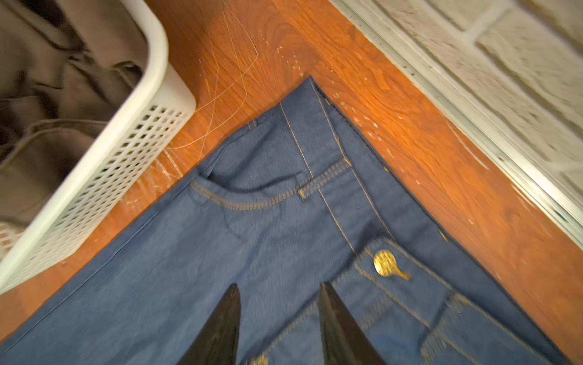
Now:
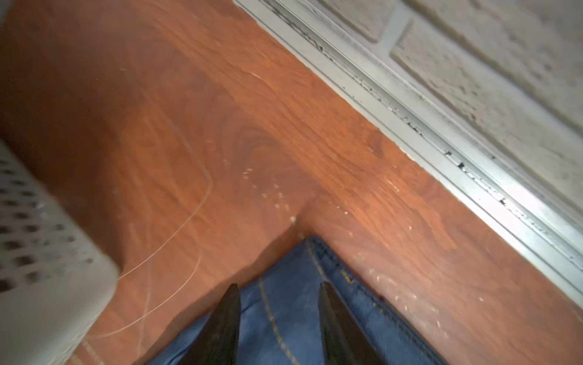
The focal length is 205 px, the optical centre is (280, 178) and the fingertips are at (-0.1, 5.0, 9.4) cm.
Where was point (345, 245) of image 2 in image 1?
[329, 89]
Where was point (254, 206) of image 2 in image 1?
[281, 68]
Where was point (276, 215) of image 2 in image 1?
[292, 72]
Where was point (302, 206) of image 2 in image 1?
[307, 67]
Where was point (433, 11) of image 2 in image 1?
out of view
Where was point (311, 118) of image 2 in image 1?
[318, 19]
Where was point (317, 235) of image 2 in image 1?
[315, 81]
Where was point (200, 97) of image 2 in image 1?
[257, 6]
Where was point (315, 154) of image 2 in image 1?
[318, 38]
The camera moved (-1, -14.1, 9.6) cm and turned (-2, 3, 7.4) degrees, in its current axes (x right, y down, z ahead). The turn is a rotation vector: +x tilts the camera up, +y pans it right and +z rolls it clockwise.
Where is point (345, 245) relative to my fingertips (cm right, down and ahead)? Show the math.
Same point in image 1: (329, 89)
Lens distortion: small, but non-square pixels can throw off triangulation
Depth by eye ≈ 12.4 cm
Right of the camera ≈ 4.0 cm
Down from the camera ≈ 3.8 cm
Offset = (right, down, depth) − fingertips = (4.0, 3.8, 12.4) − (-0.1, 5.0, 9.4) = (4.1, -1.2, 3.0) cm
If I closed now, would that point be between the fingertips? no
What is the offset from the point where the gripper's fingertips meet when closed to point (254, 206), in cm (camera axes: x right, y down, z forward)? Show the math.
Same point in image 1: (281, 68)
Lens distortion: small, but non-square pixels can throw off triangulation
Depth by eye ≈ 13.3 cm
Right of the camera = (x − centre x) × depth ÷ focal length = (254 − 280) × 13.3 ÷ 205 = -1.7 cm
Down from the camera = (y − centre y) × depth ÷ focal length = (206 − 178) × 13.3 ÷ 205 = 1.8 cm
Offset = (right, down, depth) − fingertips = (-1.7, 1.8, 13.3) − (-0.1, 5.0, 9.4) = (-1.6, -3.2, 3.9) cm
If I closed now, would that point be between the fingertips? no
